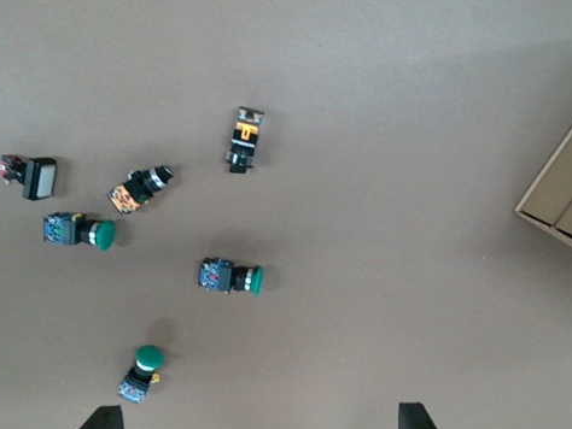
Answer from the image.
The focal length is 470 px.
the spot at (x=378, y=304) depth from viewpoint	620 millimeters
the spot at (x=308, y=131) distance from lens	568 millimeters
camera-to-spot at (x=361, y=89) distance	555 millimeters
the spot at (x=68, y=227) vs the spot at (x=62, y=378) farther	the spot at (x=62, y=378)
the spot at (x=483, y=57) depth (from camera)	542 millimeters
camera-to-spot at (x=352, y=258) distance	605 millimeters
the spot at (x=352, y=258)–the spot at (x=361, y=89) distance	210 millimeters
